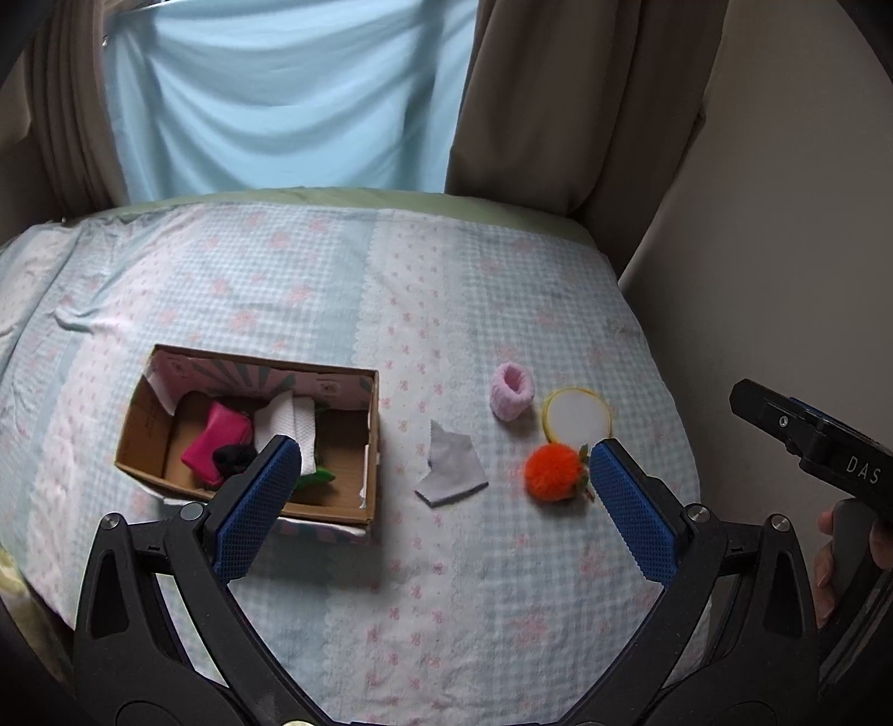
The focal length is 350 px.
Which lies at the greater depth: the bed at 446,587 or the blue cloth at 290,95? blue cloth
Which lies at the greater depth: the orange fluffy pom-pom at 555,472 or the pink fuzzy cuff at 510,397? pink fuzzy cuff
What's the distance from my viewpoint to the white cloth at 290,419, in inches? 14.2
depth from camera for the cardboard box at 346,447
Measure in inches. 15.9
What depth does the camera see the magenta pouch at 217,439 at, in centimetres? 33.1
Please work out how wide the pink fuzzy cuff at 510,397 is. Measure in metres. 0.059
